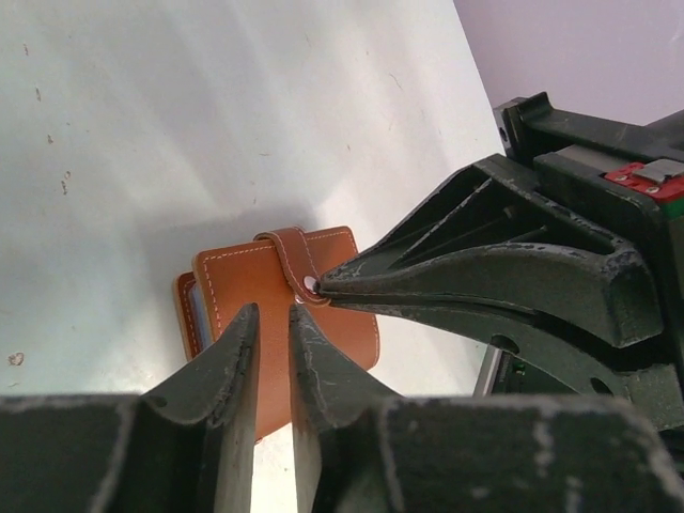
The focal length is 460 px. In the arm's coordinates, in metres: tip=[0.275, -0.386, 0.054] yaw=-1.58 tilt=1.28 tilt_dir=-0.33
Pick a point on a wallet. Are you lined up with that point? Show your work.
Wallet: pixel (264, 271)
Where the gripper would land if it went straight down: (195, 323)
Gap right in the picture ~ 0.020 m
Gap up in the picture ~ 0.021 m
Picture right, in the arm's axes = (cos(yaw), sin(yaw)) = (cos(-1.58), sin(-1.58)) = (-0.009, -1.000)
Picture up, in the arm's axes = (-sin(yaw), cos(yaw)) = (1.000, -0.009)
Move = gap right * picture right + gap up * picture up = 0.020 * (-0.009, -1.000) + 0.021 * (1.000, -0.009) = (0.021, -0.020) m
Goal = tip + move = (0.275, -0.386) + (0.021, -0.020) = (0.296, -0.406) m
Length of the move = sqrt(0.021**2 + (-0.020)**2) = 0.029 m
Lined up (within 0.02 m)? 0.029 >= 0.02, so no
